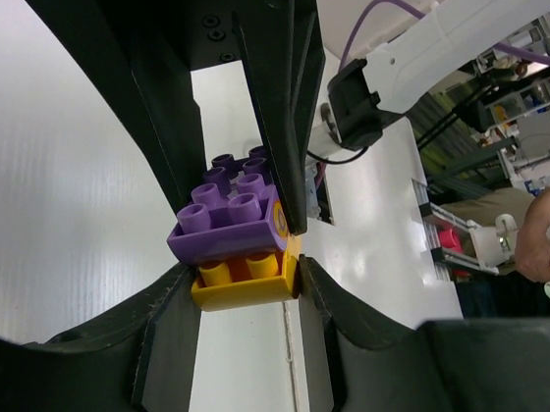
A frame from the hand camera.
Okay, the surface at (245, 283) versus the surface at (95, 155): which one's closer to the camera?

the surface at (245, 283)

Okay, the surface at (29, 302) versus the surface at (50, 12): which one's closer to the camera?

the surface at (50, 12)

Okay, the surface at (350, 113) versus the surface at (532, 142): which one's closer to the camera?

the surface at (350, 113)

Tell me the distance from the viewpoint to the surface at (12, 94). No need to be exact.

289 millimetres

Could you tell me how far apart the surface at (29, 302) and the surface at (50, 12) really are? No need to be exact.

214 millimetres

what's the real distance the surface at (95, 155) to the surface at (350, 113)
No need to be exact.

277 millimetres

